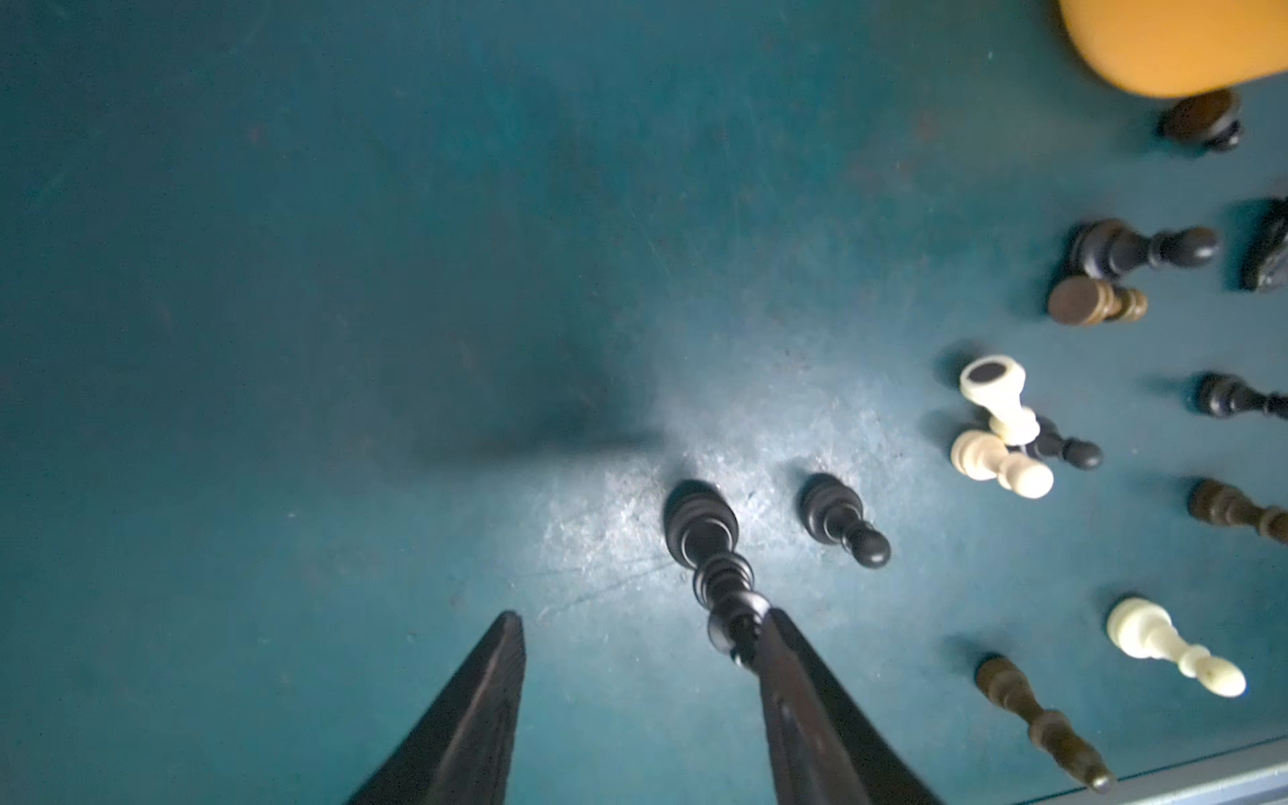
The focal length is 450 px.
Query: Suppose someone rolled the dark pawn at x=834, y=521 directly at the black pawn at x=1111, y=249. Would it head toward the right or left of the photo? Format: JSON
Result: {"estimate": "right"}
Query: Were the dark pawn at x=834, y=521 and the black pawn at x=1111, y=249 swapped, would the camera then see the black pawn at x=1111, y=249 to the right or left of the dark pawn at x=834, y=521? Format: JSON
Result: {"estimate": "left"}
